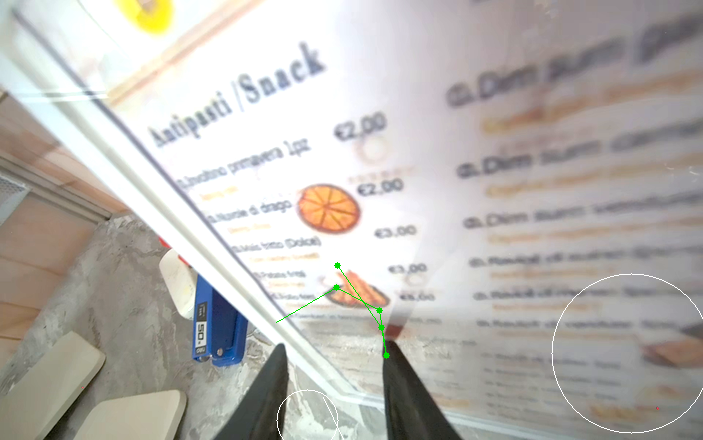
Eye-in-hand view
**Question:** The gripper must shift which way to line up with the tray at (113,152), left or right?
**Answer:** left

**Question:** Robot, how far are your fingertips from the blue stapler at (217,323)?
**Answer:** 17.2 cm

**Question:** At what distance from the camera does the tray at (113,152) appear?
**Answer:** 6.4 cm

